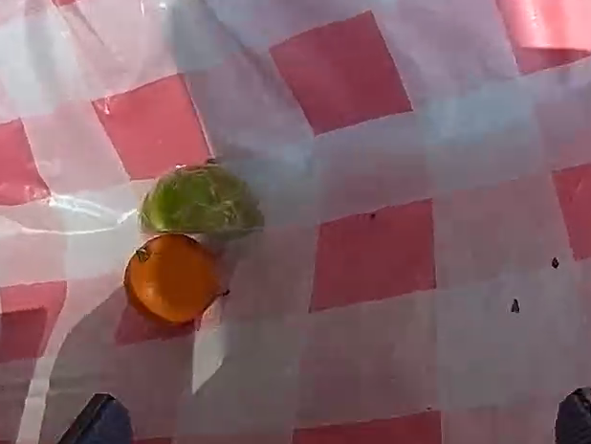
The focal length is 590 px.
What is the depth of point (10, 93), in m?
0.284
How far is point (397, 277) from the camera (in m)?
0.248
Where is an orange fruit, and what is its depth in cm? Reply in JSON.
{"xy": [172, 283], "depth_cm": 25.9}
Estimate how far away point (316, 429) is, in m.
0.211
